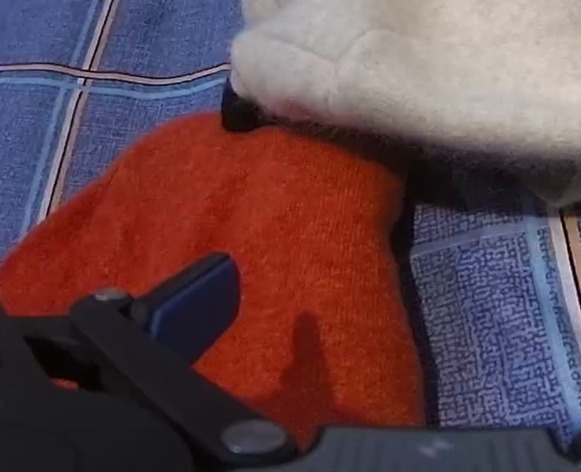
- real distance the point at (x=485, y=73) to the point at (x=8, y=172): 0.322 m
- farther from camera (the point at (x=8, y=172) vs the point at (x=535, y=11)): the point at (x=8, y=172)
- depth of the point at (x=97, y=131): 0.416 m
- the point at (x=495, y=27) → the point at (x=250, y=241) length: 0.142 m
